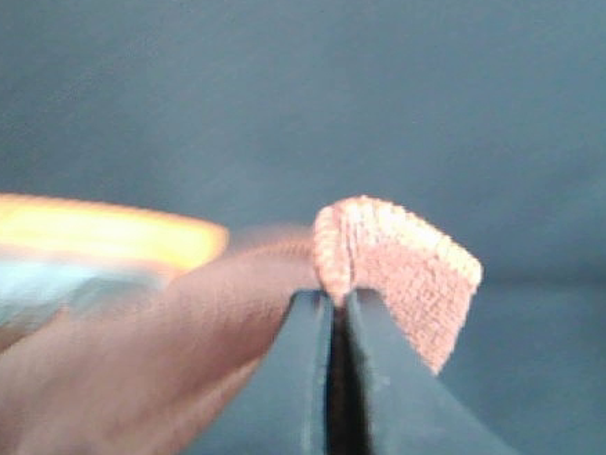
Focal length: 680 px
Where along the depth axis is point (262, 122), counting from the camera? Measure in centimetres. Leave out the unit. 63.6
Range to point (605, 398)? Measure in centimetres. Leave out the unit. 70.6
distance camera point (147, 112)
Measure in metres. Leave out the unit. 0.583
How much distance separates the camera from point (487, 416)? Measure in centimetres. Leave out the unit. 62.7
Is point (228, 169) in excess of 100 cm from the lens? No.
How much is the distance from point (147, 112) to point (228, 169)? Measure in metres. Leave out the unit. 0.084
